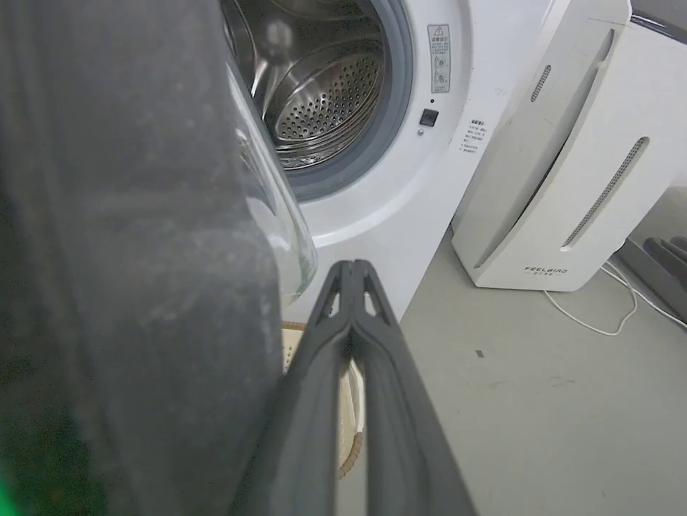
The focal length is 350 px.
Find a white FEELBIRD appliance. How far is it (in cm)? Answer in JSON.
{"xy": [585, 158], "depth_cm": 72.1}
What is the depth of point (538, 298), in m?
1.02
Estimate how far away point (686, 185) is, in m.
1.15
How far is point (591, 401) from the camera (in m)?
0.77
